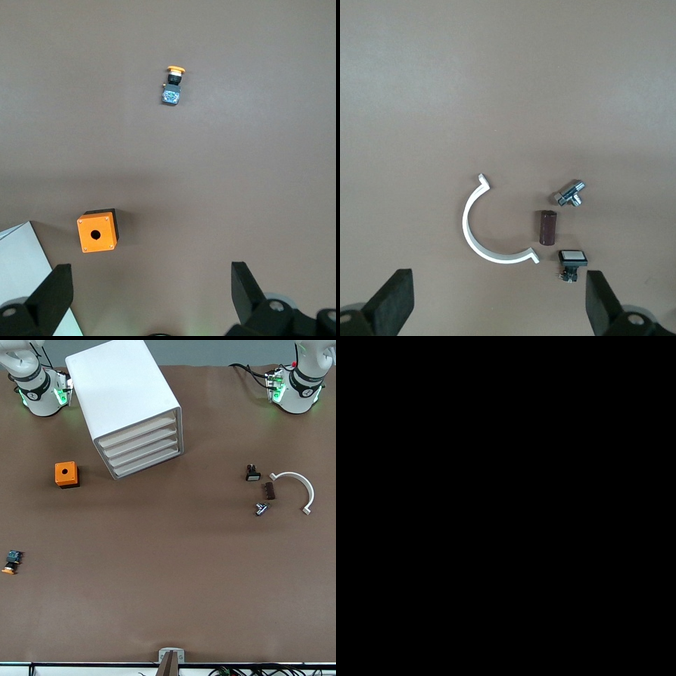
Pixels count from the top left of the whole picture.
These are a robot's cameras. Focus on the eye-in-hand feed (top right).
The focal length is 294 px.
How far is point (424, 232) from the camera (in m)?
0.552
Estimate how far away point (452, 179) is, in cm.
53.5
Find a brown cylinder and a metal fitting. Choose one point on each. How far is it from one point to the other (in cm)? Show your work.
Brown cylinder: pixel (547, 226), depth ≈ 54.6 cm
Metal fitting: pixel (568, 193), depth ≈ 53.9 cm
Offset across the image ≈ 7.3 cm
Depth offset = 54.6 - 53.9 = 0.7 cm
Distance = √(offset across the image² + depth offset²) = √(7.3² + 0.7²) = 7.3 cm
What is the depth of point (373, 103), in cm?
49.7
